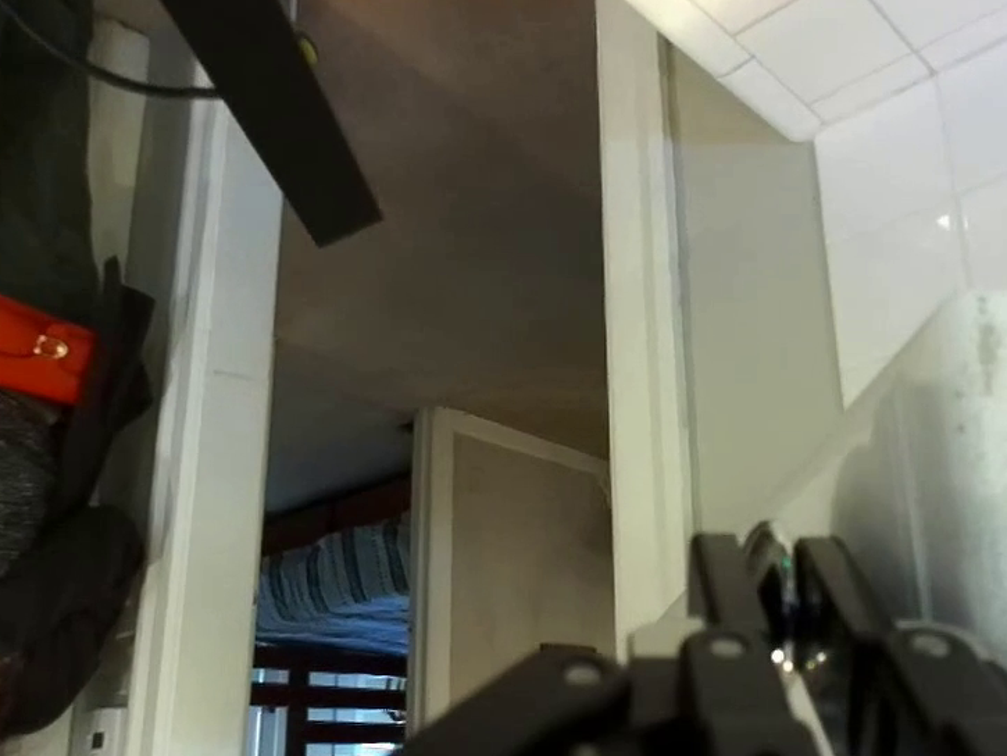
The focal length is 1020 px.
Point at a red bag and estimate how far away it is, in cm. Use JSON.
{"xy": [20, 352], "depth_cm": 145.2}
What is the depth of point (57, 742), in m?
1.695
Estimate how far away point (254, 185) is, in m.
1.793
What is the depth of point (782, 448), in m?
0.862
